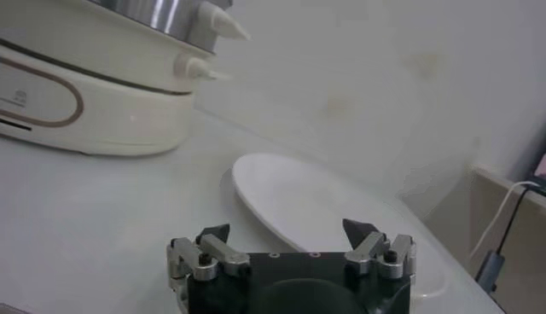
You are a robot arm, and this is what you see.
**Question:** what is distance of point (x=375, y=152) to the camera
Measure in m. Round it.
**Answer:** 0.73 m

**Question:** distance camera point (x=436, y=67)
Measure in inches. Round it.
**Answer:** 26 in

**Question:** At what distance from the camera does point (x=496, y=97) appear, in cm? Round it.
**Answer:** 68 cm

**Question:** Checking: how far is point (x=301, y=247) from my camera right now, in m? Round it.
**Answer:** 0.26 m

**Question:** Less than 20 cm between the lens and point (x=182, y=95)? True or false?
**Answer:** False

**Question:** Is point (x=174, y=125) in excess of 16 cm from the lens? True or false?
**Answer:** True

